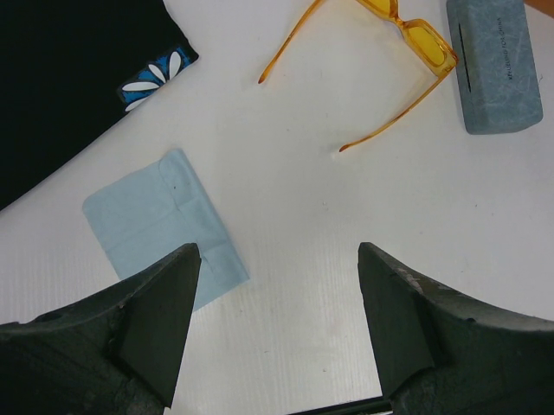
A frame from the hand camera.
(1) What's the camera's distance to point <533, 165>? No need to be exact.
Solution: 37 cm from the camera.
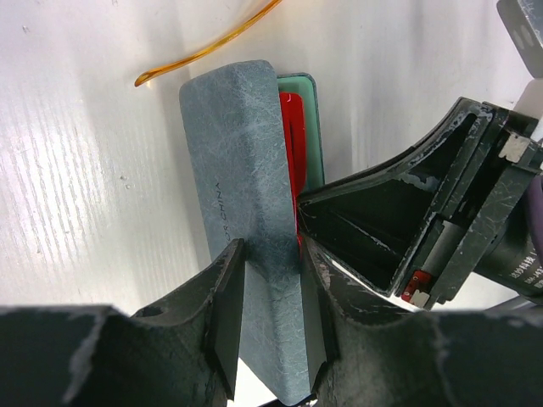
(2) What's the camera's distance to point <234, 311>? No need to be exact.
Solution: 10 cm from the camera.
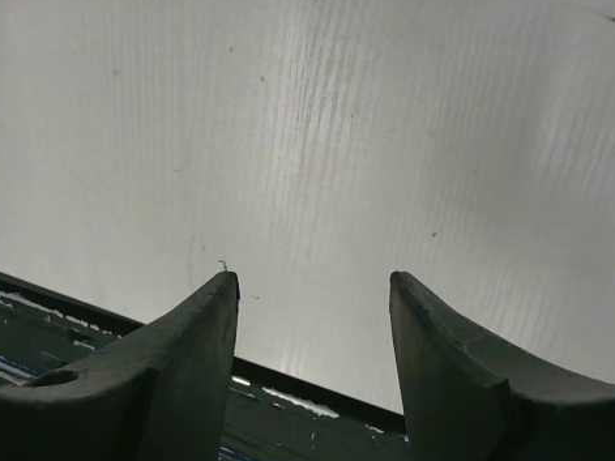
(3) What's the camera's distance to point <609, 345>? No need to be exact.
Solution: 22 cm from the camera.
